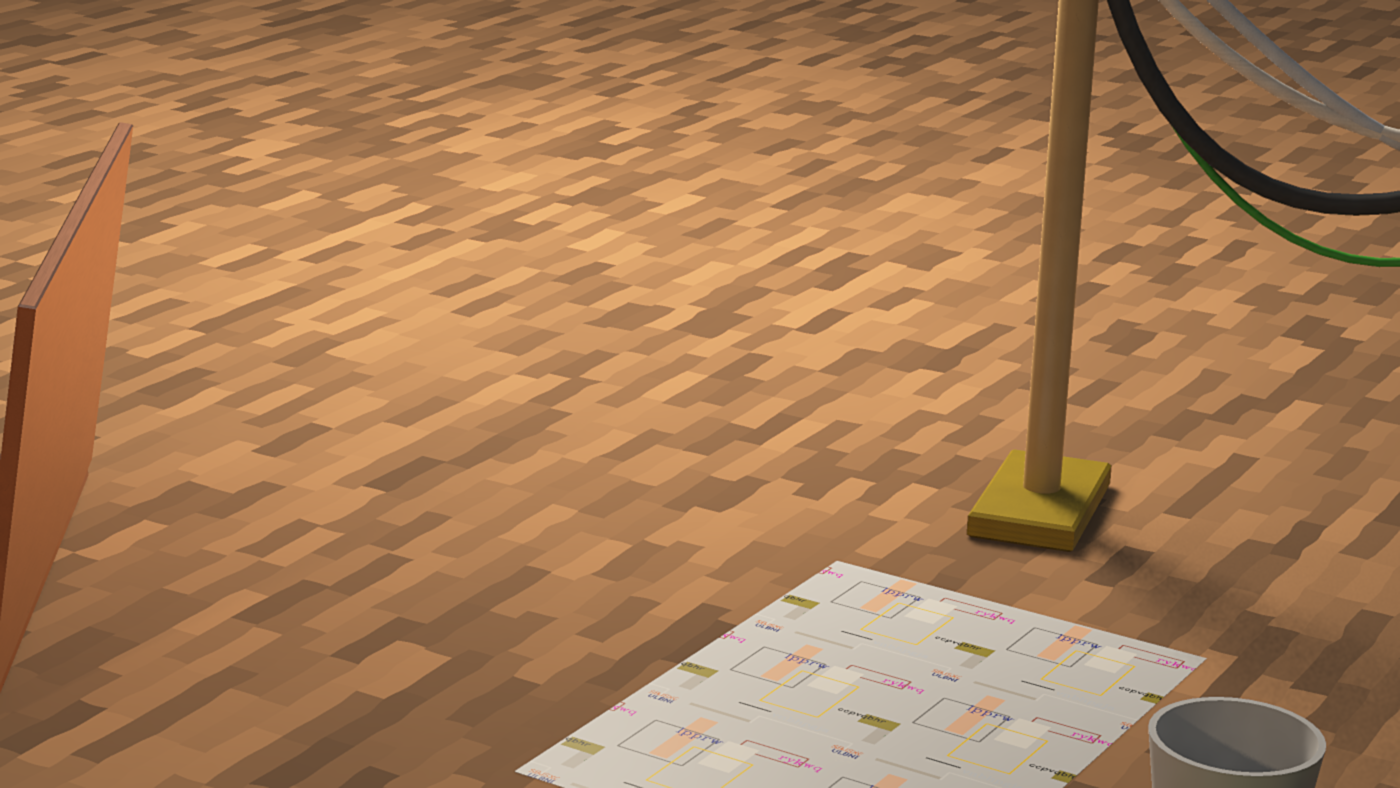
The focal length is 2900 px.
Query: Is the distance from the camera to the spot at (x=185, y=577) greater than the distance to the spot at (x=817, y=414)? (Y/N)
Result: N
Query: Is the distance from the camera to the spot at (x=1049, y=301) greater than the distance to the spot at (x=654, y=714)? (Y/N)
Result: Y
Query: Is the distance from the camera to the spot at (x=438, y=7) greater than the distance to the spot at (x=1058, y=758)? (Y/N)
Result: Y
Query: dist the spot at (x=438, y=7) to the spot at (x=654, y=714)? Roughly is fine. Write numbers in words.
Result: one hundred fifty-five centimetres
Query: What's the depth of the spot at (x=760, y=297) in this frame? Roughly is fine. Write numbers in words.
Result: one hundred ninety-seven centimetres
Query: dist the spot at (x=817, y=414) to the spot at (x=185, y=577)? Roughly is fine. Write numbers in words.
Result: forty-three centimetres
